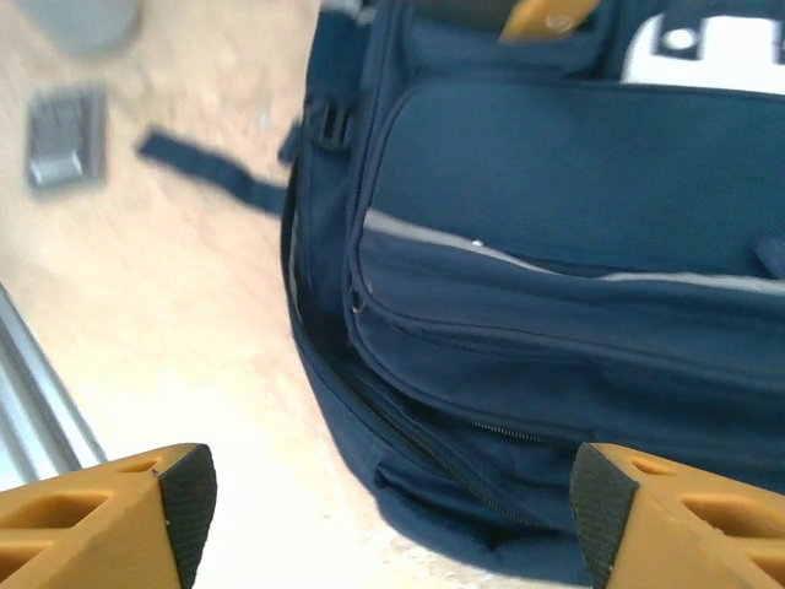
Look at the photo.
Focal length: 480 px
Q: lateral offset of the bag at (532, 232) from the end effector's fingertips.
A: Should be 67 millimeters right.
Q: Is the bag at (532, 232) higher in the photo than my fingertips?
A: Yes.
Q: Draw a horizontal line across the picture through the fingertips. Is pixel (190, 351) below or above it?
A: In the picture, pixel (190, 351) is above the fingertips.
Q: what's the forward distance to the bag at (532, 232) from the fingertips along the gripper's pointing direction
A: 156 millimeters in the pointing direction.
